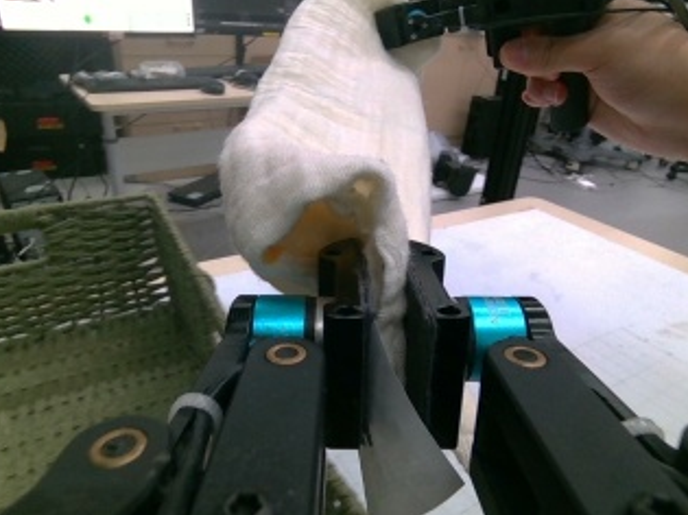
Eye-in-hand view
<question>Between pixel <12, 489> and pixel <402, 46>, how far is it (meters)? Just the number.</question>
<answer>0.355</answer>
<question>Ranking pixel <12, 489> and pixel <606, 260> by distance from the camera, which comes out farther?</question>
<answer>pixel <606, 260></answer>
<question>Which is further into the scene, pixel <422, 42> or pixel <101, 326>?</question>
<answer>pixel <101, 326></answer>
